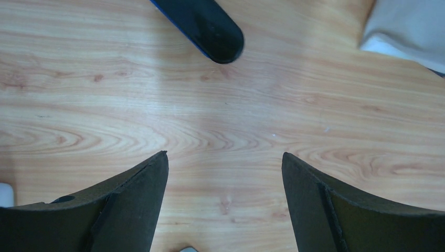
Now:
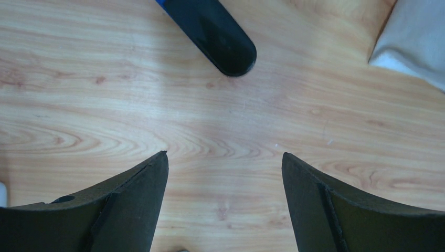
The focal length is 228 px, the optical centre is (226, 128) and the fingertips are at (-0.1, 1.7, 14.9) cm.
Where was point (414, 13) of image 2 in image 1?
out of view
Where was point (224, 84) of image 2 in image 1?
[218, 77]
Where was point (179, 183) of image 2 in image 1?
[181, 178]
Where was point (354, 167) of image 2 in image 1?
[353, 155]
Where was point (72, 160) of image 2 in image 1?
[75, 159]
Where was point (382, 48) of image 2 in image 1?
[371, 32]
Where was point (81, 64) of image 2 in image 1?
[78, 64]
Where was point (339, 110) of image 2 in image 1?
[334, 97]
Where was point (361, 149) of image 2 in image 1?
[359, 135]
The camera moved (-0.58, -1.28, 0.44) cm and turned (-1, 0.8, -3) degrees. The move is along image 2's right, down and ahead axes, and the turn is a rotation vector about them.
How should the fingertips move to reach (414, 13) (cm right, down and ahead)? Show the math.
Match in image 1: out of view, so can't triangulate
Depth by eye ~ 17.8 cm
Right of the camera ~ 14.9 cm
Down from the camera ~ -9.1 cm
From the fingertips = (right, down, depth) - fingertips = (14.9, -9.1, 17.8) - (-0.1, 1.7, 14.9) = (15.0, -10.8, 2.9) cm
Between the fingers? no
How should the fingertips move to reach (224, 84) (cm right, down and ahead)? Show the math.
Match in image 1: (218, 77)
Lens distortion: small
Without the rotation = (218, 77) rotated by (1, -0.8, 3) degrees = (218, 72)
Shift in y = 72 - 84 = -12 px
Pixels from centre = 72 - 128 = -56 px
Depth = (focal length * move down - pixels from centre * move ahead) / shift = (228 * (-1.28) - (-56) * 0.44) / (-12) = (-291.84 - (-24.64)) / (-12) = -267.2 / (-12) = 22.3 cm
Right of the camera = (x - centre x) * depth / focal length = (224 - 226) * 22.3 / 228 = -0.2 cm
Down from the camera = (y - centre y) * depth / focal length = (84 - 128) * 22.3 / 228 = -4.3 cm
From the fingertips = (right, down, depth) - fingertips = (-0.2, -4.3, 22.3) - (-0.1, 1.7, 14.9) = (-0.1, -6.0, 7.4) cm
Between the fingers? no
